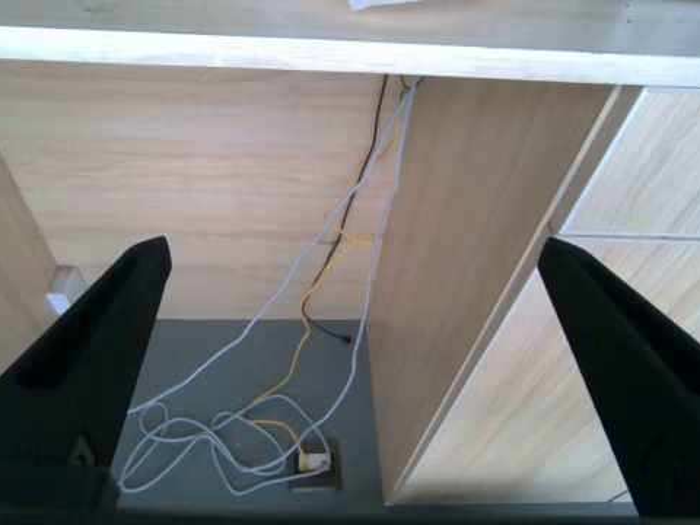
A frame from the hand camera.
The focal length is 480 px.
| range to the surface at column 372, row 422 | 1203 millimetres |
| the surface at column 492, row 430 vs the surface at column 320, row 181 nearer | The surface at column 492, row 430 |
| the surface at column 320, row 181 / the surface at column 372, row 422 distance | 608 millimetres |
